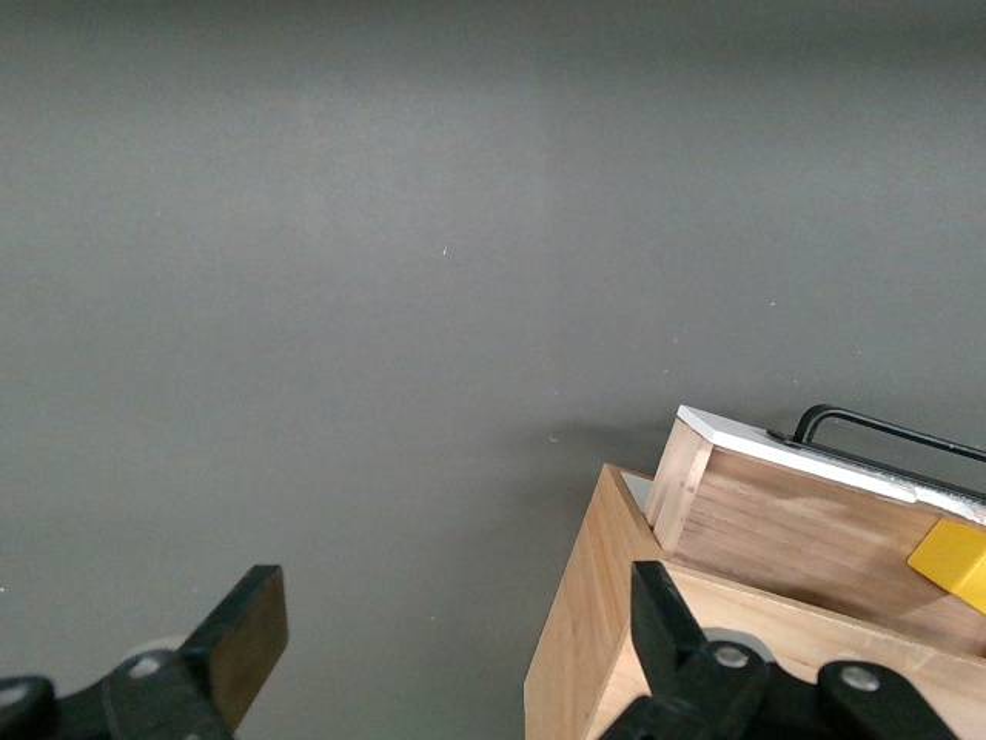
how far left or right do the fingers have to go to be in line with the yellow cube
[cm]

Right by 33.9 centimeters

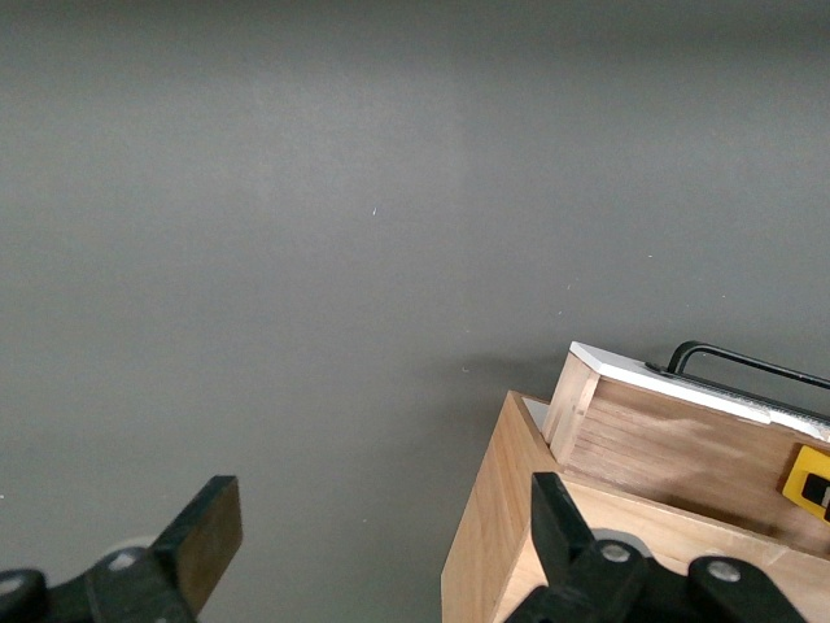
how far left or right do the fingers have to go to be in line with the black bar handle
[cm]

Right by 23.0 centimeters

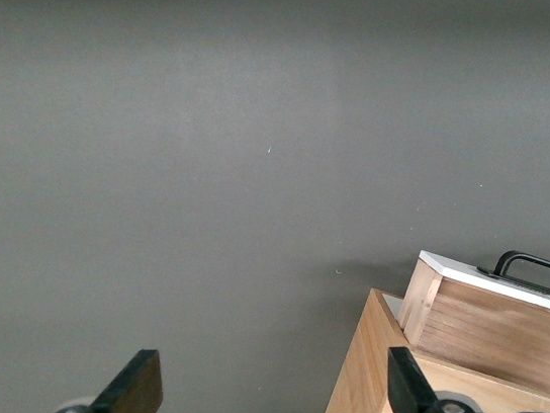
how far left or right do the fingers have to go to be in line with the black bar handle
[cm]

Right by 23.6 centimeters

